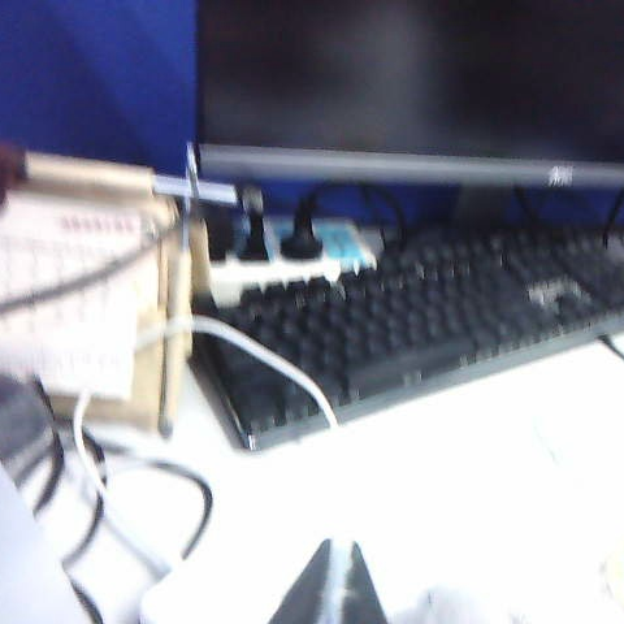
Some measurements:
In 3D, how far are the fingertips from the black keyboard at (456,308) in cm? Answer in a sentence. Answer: The black keyboard is located 41.2cm from the end effector's fingertips.
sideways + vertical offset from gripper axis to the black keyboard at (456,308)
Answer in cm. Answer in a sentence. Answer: The sideways and vertical offset from the gripper's axis to the black keyboard at (456,308) is 5.6cm to the right and 16.0cm down.
